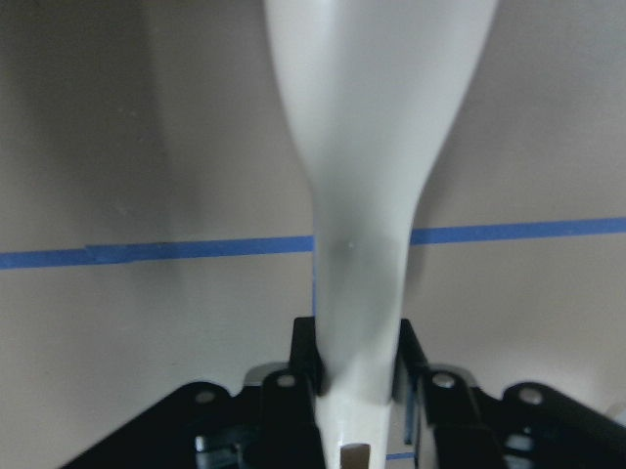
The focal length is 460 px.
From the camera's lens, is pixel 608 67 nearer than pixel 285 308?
Yes

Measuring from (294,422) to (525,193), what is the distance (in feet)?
0.51

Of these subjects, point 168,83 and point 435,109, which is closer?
point 435,109

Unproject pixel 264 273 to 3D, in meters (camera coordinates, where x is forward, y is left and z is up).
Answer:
(0.215, 0.026, -0.019)

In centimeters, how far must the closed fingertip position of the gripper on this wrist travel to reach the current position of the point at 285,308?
8.0

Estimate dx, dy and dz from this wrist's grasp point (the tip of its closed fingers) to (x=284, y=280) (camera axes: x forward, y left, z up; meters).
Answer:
(0.061, 0.029, 0.016)

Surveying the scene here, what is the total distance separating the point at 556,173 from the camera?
193 millimetres

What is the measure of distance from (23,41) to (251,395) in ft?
0.41

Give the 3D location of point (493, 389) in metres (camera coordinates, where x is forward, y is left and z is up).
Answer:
(0.314, -0.119, -0.108)

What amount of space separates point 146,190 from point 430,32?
119mm

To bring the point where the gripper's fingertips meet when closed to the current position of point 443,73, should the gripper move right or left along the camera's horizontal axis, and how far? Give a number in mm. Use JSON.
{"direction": "right", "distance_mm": 22}

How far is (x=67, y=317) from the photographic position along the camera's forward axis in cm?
22.2

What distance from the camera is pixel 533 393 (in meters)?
0.10

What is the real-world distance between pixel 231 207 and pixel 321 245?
61 mm

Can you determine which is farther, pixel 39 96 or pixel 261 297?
pixel 261 297

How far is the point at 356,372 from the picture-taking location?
0.14m

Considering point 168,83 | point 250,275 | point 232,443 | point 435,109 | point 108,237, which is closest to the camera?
point 232,443

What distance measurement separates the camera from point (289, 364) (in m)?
0.12

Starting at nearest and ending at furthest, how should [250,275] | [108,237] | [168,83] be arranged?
[168,83]
[108,237]
[250,275]

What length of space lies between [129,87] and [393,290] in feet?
0.35

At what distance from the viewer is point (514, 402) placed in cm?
10.5

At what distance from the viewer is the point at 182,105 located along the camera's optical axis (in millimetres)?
156

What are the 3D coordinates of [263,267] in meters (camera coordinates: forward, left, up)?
(0.212, 0.027, -0.016)

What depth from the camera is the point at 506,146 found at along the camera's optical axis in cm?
18.1

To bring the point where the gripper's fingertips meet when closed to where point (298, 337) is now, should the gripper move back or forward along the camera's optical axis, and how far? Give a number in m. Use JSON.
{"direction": "back", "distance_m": 0.024}

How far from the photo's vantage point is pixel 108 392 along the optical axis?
0.27 metres

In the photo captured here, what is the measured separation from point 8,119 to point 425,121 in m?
0.14
